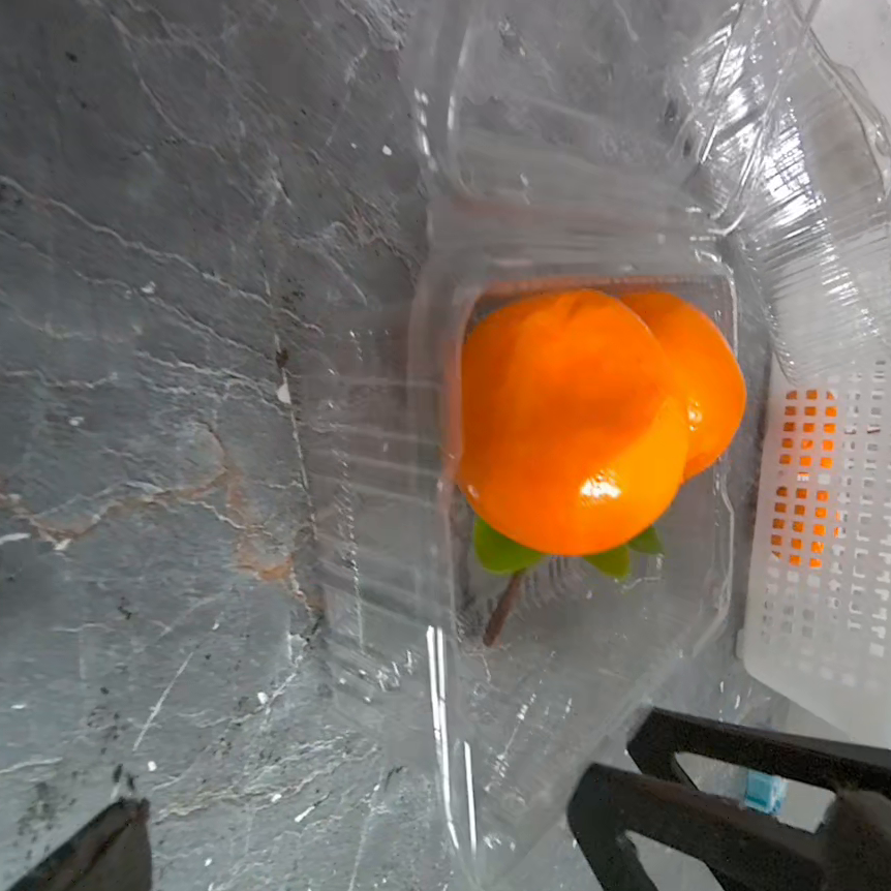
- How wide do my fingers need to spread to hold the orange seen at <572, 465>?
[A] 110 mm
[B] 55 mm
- B
